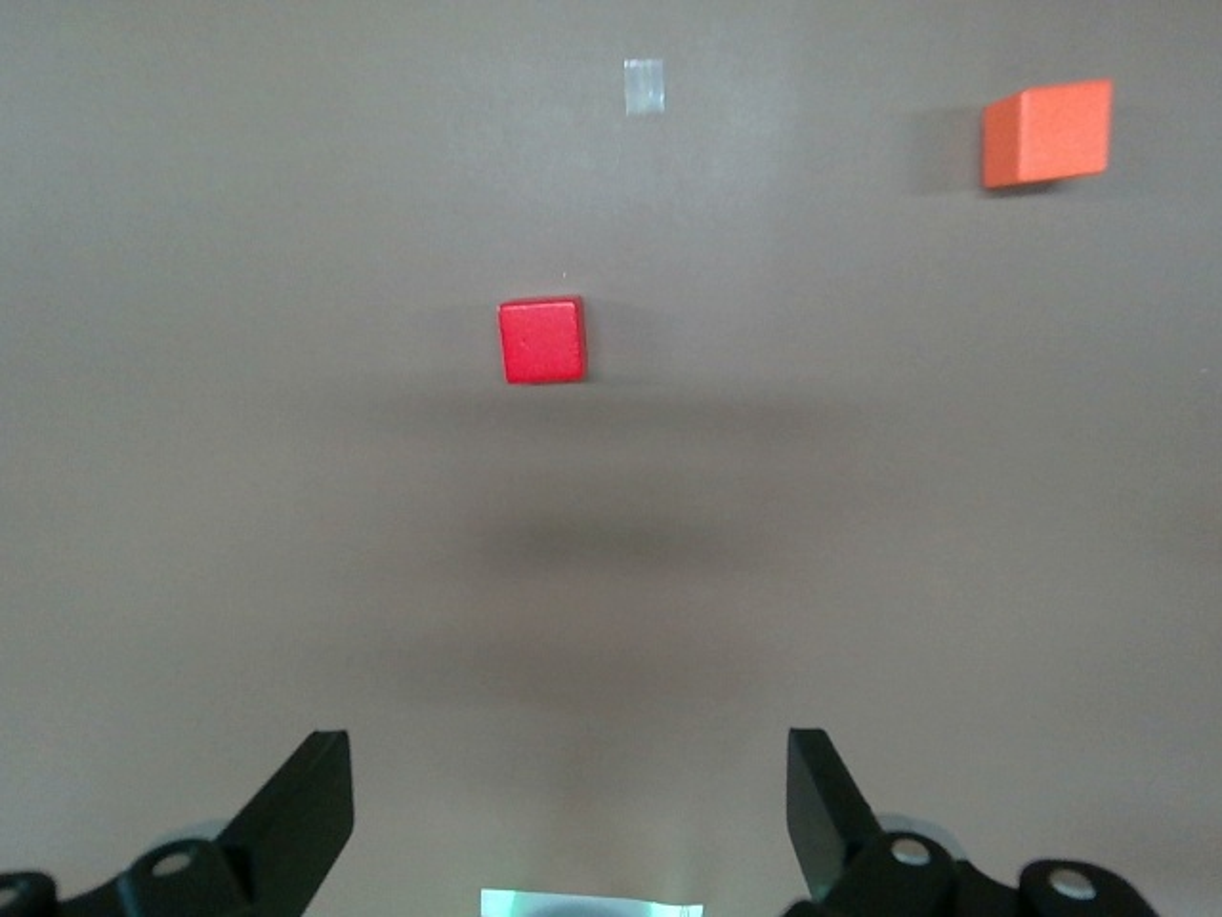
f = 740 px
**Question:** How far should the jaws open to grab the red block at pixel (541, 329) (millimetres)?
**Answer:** About 50 mm

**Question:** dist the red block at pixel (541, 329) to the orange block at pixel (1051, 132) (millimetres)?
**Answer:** About 316 mm

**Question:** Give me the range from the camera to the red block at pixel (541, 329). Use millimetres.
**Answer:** About 459 mm

